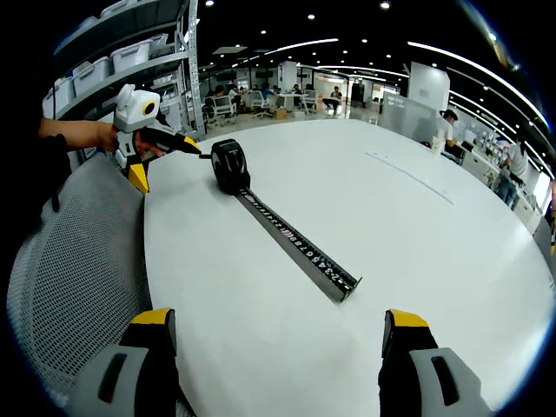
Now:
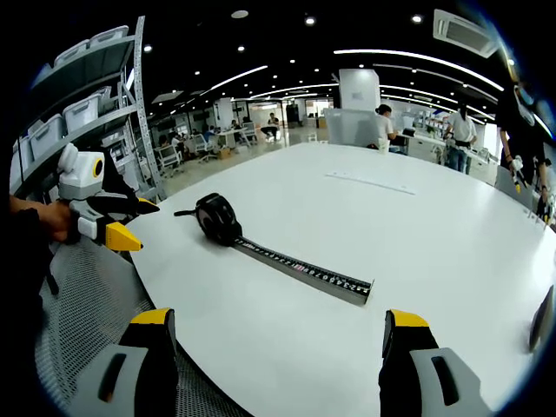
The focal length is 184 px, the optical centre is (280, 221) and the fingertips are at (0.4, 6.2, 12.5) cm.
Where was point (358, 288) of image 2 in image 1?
[340, 281]
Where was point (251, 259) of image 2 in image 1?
[247, 212]
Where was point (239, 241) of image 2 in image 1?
[243, 191]
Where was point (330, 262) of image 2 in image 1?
[327, 243]
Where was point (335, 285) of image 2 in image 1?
[316, 267]
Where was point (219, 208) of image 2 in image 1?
[229, 152]
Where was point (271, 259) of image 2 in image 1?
[265, 217]
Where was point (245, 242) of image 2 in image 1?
[248, 194]
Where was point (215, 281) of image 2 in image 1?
[203, 225]
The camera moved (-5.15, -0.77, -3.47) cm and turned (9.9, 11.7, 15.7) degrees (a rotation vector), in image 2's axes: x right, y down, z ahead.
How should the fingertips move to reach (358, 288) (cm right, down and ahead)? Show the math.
Match in image 1: (340, 281)
Lens distortion: too large to triangulate
Depth by eye: about 19.8 cm
Right of the camera: about 9.4 cm
Down from the camera: about 8.1 cm
Offset = (right, down, depth) - fingertips = (9.4, 8.1, 19.8) - (0.4, 6.2, 12.5) = (9.0, 1.9, 7.3) cm
Is that point where the fingertips would close? no
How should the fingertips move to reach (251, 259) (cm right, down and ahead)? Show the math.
Match in image 1: (247, 212)
Lens distortion: small
Corrected for the turn = (247, 212) rotated by (-9.9, -11.7, -15.7) degrees = (209, 259)
Shift in x = 209 - 251 = -42 px
Pixels from centre = 209 - 280 = -71 px
Depth = (focal length * move right - pixels from centre * move ahead) / shift = (184 * (-5.15) - (-71) * (-3.47)) / (-42) = (-947.6 - 246.37) / (-42) = -1193.97 / (-42) = 28.4 cm
Right of the camera: about -4.6 cm
Down from the camera: about 5.9 cm
Offset = (right, down, depth) - fingertips = (-4.6, 5.9, 28.4) - (0.4, 6.2, 12.5) = (-5.0, -0.3, 15.9) cm
Is that point where the fingertips would close? no
